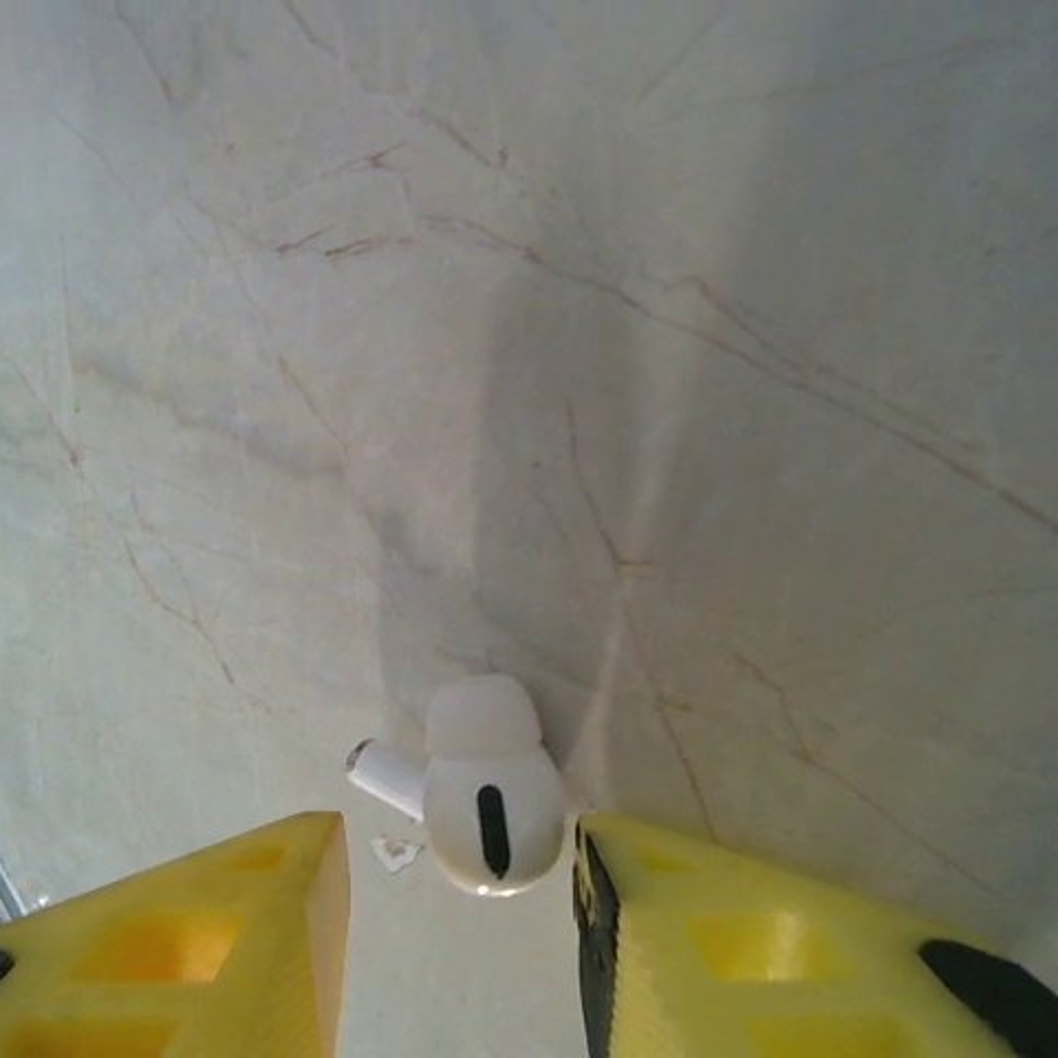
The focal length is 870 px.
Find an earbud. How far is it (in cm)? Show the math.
Pixel: (490, 794)
Edges: (428, 724), (557, 854)
Size in pixels = √((557 - 428)² + (854 - 724)²) = 183 px
Physical size ≈ 2.0 cm
Distance from the camera = focal length · physical size / size in pixels = 870 · 2.0 / 183 = 9.5 cm
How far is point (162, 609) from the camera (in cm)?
14.7
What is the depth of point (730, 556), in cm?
7.7
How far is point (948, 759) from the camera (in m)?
0.069
